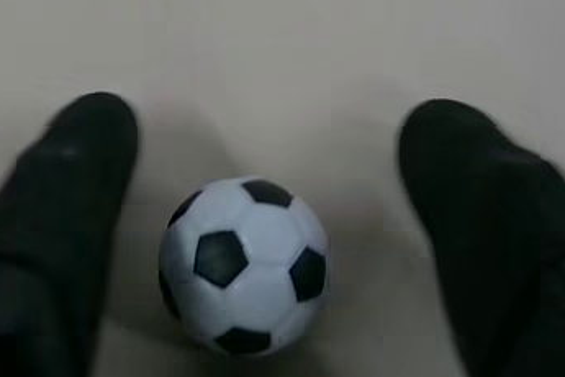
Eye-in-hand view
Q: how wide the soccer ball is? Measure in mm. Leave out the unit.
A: 23
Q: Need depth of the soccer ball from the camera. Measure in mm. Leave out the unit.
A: 82
